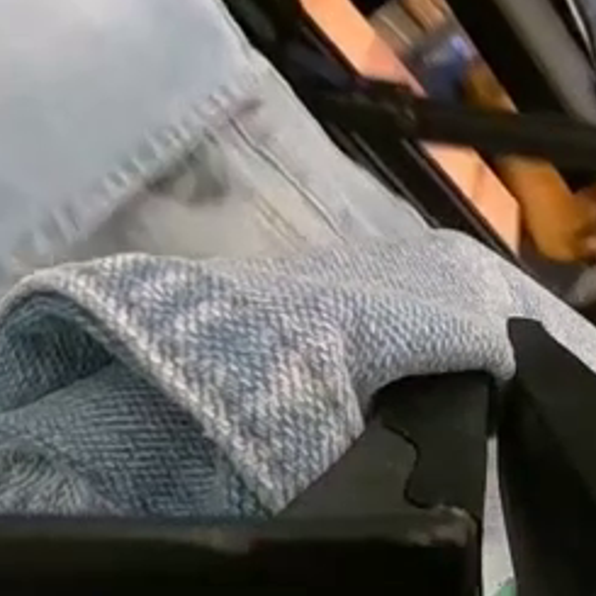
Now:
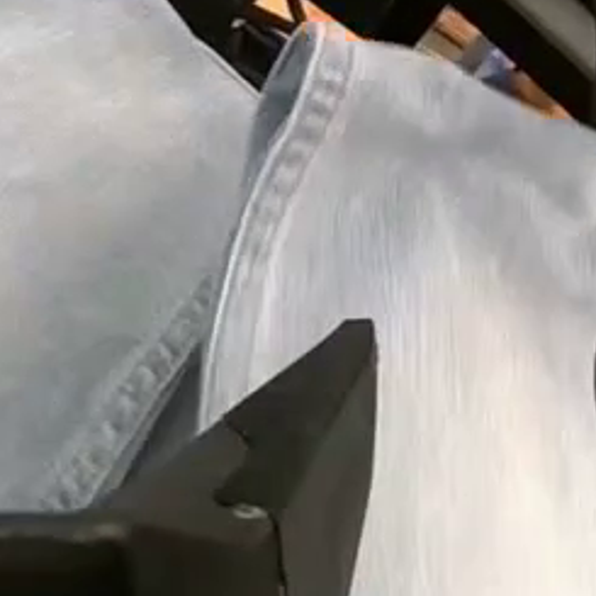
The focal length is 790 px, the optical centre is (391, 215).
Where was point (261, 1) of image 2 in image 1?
out of view
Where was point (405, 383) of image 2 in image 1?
hidden
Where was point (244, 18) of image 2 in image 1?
out of view
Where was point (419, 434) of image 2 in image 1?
hidden
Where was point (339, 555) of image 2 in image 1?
on the gripper
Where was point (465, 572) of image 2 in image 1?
hidden
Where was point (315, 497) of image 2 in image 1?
on the gripper
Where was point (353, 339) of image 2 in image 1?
on the gripper
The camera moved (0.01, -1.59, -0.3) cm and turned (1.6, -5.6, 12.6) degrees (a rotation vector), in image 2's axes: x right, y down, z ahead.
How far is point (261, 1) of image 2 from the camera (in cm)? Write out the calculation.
Match in image 1: out of view, so can't triangulate
Estimated depth ≈ 45.6 cm
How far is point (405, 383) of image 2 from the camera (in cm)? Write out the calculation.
Match in image 1: hidden, so can't triangulate
Estimated depth ≈ 21.7 cm
